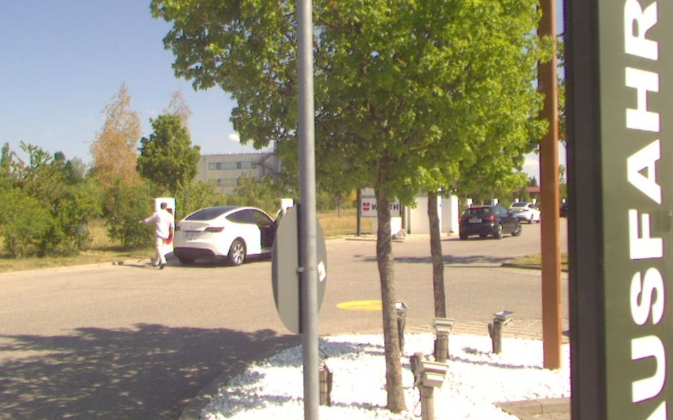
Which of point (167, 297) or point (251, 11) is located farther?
point (167, 297)

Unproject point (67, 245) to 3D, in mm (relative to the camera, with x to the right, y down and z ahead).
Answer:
(-8029, 1029, 19445)

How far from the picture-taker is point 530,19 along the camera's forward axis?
4.43m

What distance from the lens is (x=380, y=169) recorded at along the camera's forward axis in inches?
172

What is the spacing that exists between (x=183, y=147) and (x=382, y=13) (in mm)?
26261

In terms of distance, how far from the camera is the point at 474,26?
3562mm

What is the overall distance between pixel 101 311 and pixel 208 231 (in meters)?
8.20

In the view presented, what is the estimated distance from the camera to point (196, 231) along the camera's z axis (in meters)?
18.1

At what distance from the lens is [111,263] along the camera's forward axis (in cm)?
1816

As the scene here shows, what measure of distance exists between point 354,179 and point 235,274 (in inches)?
485

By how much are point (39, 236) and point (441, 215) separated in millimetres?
15687

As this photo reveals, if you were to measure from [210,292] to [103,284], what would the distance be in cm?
327

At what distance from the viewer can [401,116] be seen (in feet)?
13.2

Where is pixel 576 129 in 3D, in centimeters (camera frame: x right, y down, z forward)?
(76, -25, 219)

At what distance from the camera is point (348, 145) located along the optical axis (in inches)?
163

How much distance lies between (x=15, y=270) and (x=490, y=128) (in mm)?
14628

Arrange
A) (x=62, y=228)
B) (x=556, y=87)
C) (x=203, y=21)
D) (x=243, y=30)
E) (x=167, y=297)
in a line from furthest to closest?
(x=62, y=228) > (x=167, y=297) > (x=556, y=87) > (x=243, y=30) > (x=203, y=21)

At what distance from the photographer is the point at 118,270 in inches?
666

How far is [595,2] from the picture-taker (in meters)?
2.14

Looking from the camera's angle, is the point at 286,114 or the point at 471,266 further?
the point at 471,266

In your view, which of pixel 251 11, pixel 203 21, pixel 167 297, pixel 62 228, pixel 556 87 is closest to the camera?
pixel 251 11

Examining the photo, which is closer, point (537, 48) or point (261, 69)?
point (261, 69)

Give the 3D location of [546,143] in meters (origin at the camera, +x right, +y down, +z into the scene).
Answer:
(1.77, -0.55, 5.79)
